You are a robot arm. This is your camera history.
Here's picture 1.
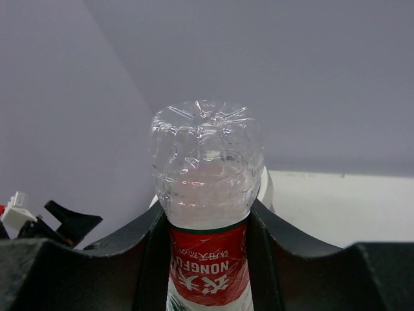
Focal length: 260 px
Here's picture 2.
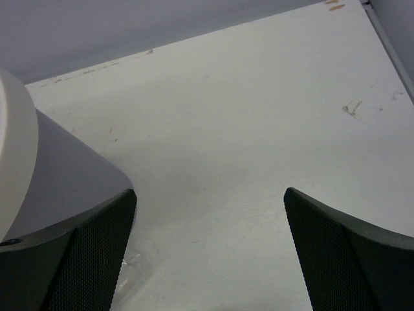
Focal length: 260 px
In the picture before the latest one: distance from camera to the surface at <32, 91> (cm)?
73.6 centimeters
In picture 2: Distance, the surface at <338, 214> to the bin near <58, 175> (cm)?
25.8 centimeters
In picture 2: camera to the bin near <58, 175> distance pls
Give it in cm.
25.6 centimeters
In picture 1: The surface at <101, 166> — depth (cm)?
90.8 centimeters
